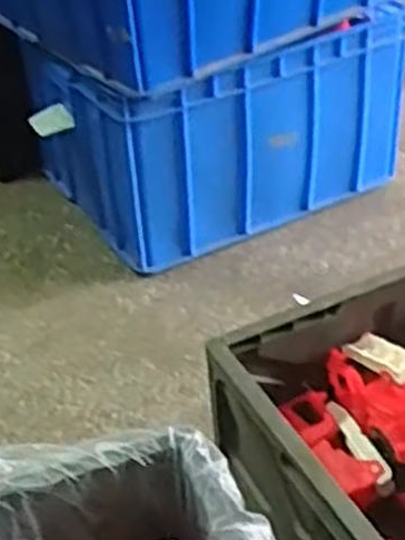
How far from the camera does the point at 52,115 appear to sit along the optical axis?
1625mm

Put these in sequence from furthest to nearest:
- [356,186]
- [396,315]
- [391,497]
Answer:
[356,186], [396,315], [391,497]

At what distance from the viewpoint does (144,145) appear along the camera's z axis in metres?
1.451

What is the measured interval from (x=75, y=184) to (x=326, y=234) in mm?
524

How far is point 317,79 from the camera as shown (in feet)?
5.143

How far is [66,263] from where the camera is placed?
1.726 metres

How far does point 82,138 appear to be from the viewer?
1598 mm

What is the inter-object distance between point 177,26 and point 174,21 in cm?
1.1

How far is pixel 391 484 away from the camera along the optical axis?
92.5 centimetres

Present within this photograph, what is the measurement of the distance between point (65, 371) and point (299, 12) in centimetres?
69.7

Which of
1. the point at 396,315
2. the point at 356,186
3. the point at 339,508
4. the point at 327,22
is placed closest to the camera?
the point at 339,508

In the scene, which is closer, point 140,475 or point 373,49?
point 140,475

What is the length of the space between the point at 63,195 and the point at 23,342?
52.8cm

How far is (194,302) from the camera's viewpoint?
1.582 metres

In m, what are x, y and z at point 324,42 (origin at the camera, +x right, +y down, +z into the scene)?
(0.209, -0.389, 1.530)

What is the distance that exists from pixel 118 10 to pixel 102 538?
751 millimetres

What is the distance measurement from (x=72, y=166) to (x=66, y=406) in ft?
1.967

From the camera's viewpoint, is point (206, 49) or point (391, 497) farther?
point (206, 49)

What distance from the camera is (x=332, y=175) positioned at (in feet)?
5.704

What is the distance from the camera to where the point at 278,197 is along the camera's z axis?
5.557 ft

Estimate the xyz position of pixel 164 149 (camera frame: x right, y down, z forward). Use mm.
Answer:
(-64, -199, 1480)

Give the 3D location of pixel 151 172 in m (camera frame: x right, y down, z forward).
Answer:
(-0.086, -0.165, 1.504)

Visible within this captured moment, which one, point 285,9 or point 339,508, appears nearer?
point 339,508
